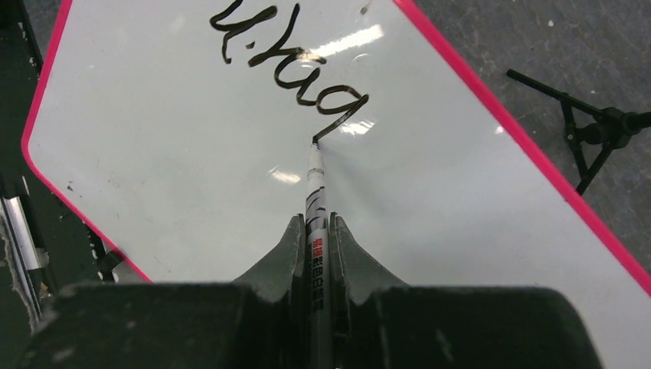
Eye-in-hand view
Which one is less deep in the scene, the spot at pixel (549, 38) or the spot at pixel (292, 111)? Answer: the spot at pixel (292, 111)
Which one is less deep in the scene, the spot at pixel (282, 284) or the spot at pixel (180, 161)? Answer: the spot at pixel (282, 284)
Which one is less deep in the scene, the spot at pixel (355, 272) or the spot at pixel (182, 235)? Answer: the spot at pixel (355, 272)
camera to the spot at pixel (556, 101) distance pls Answer: 15.6 inches
What is the direct line distance between the spot at pixel (292, 111) and the spot at pixel (282, 284)? Answer: 5.0 inches
How long would a straight line from the spot at pixel (549, 38) to the spot at pixel (556, 101) be? Answer: 3.1 inches
